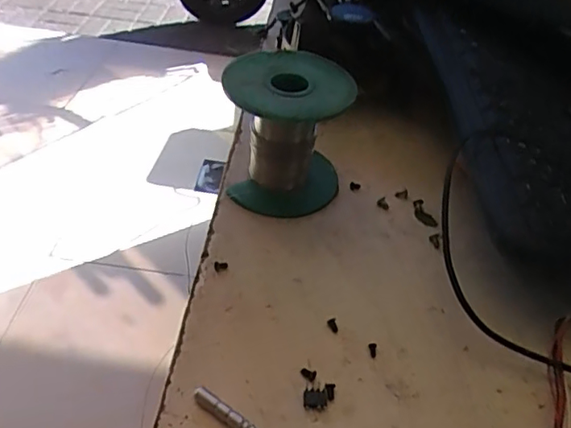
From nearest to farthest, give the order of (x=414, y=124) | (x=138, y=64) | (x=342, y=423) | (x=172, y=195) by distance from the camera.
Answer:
(x=342, y=423) < (x=414, y=124) < (x=172, y=195) < (x=138, y=64)

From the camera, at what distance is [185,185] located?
1.35 metres

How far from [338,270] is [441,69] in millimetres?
155

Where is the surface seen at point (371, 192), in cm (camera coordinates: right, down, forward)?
(5.1, -1.3, 33.1)

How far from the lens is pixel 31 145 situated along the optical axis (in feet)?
4.35

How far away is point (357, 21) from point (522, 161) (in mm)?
155

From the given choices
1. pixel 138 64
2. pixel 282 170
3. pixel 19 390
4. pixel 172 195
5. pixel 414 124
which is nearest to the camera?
pixel 282 170

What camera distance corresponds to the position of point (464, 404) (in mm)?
239

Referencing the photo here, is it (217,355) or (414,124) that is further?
(414,124)

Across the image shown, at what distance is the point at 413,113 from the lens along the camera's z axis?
14.39 inches

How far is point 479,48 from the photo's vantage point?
37.9 centimetres

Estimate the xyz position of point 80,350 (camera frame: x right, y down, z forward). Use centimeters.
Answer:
(-38.7, 25.7, 105.5)

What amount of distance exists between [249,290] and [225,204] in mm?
61

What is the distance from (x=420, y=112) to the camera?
36.2 cm

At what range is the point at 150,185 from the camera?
132.5 centimetres

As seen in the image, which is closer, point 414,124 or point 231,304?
point 231,304

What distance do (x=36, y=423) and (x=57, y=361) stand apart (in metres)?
0.14

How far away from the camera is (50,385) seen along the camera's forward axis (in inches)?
42.18

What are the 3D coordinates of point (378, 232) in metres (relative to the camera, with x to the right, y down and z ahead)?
(0.050, 0.010, 0.304)

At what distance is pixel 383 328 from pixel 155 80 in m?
1.45

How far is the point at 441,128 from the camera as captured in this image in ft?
1.12

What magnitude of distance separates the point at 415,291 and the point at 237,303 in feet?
0.29
